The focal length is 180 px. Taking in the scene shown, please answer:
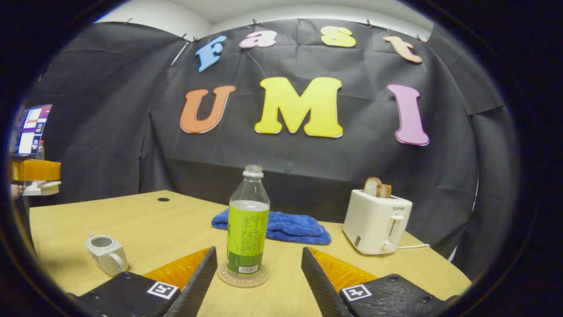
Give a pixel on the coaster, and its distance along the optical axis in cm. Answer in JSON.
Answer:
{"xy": [242, 279], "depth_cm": 20.0}

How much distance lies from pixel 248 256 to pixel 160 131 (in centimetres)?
101.7

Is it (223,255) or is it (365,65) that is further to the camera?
(365,65)

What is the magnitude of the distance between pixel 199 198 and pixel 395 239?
2.615 ft

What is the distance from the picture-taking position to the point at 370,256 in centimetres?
30.9

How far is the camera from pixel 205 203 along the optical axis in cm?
66.6

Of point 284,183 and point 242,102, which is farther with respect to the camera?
point 242,102

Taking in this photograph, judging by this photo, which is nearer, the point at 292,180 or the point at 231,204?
the point at 231,204

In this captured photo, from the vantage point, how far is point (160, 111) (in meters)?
0.90

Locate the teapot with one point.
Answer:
(106, 253)

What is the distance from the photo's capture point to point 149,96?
85.6 cm

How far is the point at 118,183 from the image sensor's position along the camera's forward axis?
656 millimetres

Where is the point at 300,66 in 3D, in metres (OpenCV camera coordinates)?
(0.104, -0.513, 0.720)

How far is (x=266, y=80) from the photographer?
0.73 m

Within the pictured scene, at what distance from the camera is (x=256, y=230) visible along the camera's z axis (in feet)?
0.69

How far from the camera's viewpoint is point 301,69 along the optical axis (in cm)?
71.4

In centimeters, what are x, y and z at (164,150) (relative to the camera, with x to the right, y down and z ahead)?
(-65.9, -6.9, 80.7)

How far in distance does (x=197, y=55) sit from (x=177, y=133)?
2.452 feet

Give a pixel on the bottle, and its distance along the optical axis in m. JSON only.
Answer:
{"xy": [248, 228], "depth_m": 0.206}

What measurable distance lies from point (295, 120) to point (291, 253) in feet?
1.75
